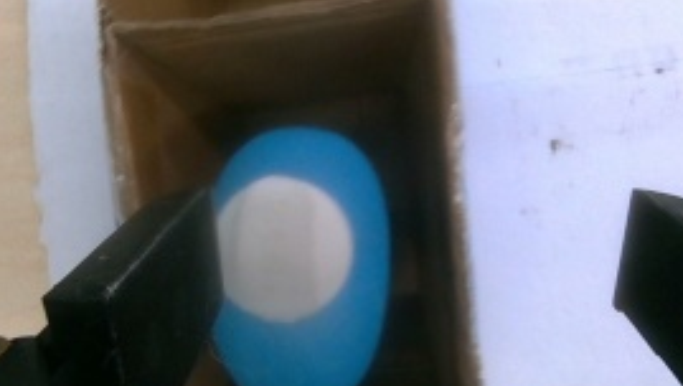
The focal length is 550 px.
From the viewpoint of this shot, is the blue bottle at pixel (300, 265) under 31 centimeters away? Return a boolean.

True

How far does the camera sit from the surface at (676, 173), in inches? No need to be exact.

Its depth is about 12 inches.

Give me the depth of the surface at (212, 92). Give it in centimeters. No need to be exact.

It's 24 centimeters away.

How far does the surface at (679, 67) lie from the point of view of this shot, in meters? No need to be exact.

I'd say 0.31 meters.

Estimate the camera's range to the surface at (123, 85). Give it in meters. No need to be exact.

I'd say 0.16 meters.

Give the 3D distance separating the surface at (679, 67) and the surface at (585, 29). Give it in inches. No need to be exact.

approx 2 inches

